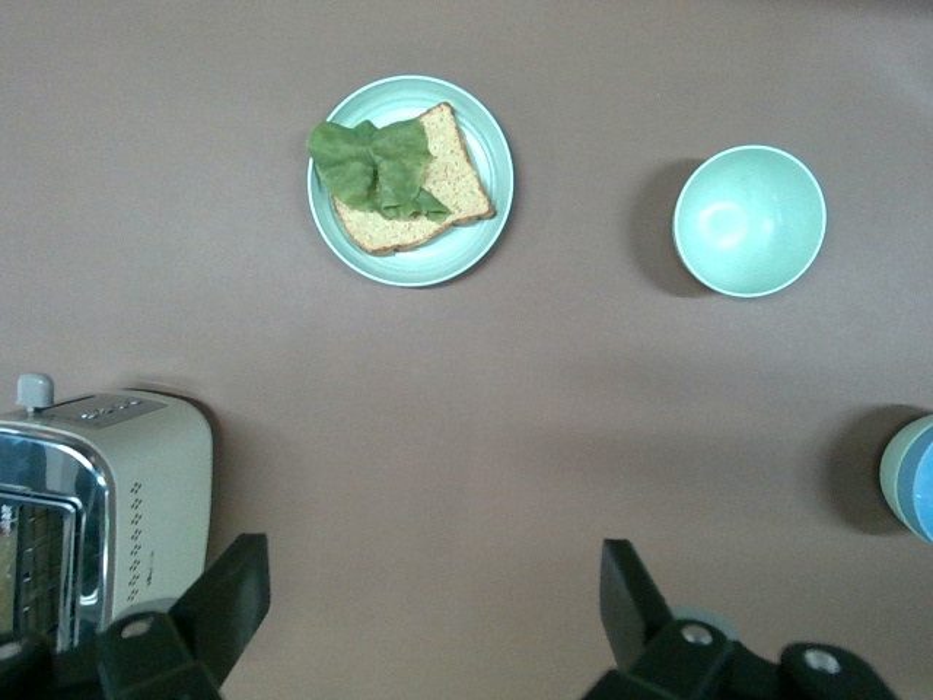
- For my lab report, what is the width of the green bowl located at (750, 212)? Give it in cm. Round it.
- ~13 centimetres
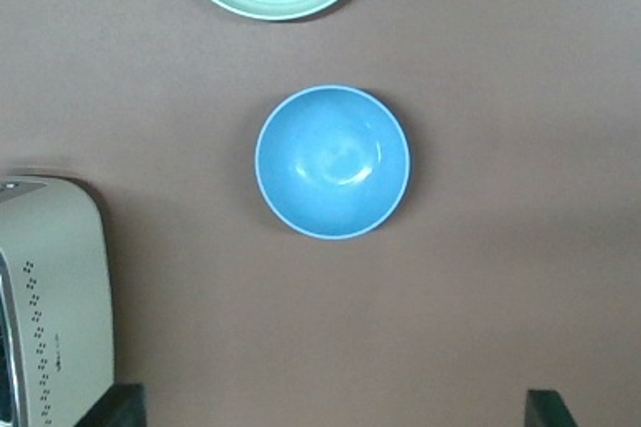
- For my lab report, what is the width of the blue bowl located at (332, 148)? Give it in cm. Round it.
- ~14 centimetres
